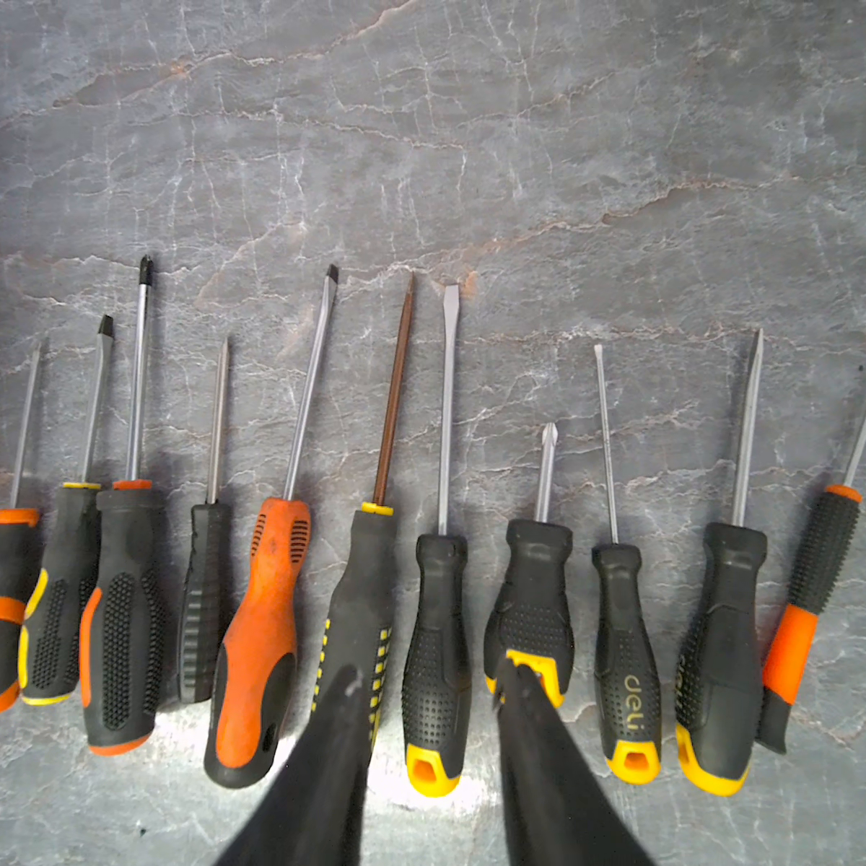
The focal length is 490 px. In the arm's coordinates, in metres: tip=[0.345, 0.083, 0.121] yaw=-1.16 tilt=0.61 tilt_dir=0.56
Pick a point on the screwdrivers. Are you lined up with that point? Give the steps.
Screwdrivers: at (366, 554)
Where the gripper would land if it went straight down: (455, 599)
Error right in the image ≈ -0.035 m
Error up in the image ≈ 0.015 m
Image right, in the arm's axes = (cos(yaw), sin(yaw)) = (cos(-1.16), sin(-1.16)) = (0.399, -0.917)
Image up, in the arm's axes = (-sin(yaw), cos(yaw)) = (0.917, 0.399)
Move = error right × image right + error up × image up = -0.035 × (0.399, -0.917) + 0.015 × (0.917, 0.399) = (0.000, 0.038) m
New position = tip + move = (0.345, 0.083) + (0.000, 0.038) = (0.345, 0.121) m
Length of the move = √(0.000² + 0.038²) = 0.038 m
Lined up (within 0.02 m)? 0.038 ≥ 0.02, so no
